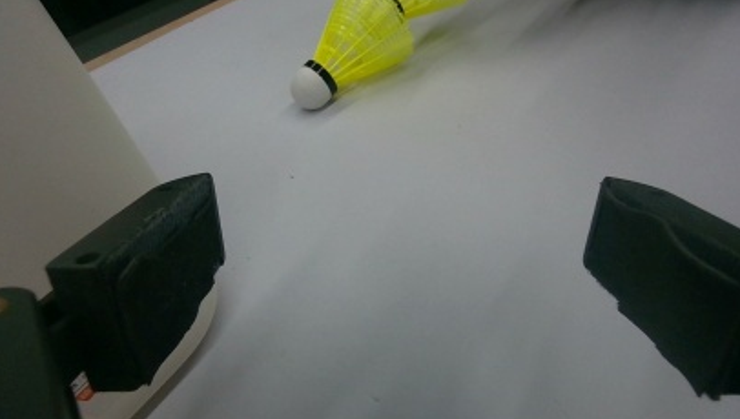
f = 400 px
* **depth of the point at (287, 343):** 0.15 meters
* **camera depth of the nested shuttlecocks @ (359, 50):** 0.25 meters
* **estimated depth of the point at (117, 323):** 0.06 meters
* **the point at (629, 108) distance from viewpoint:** 0.21 meters
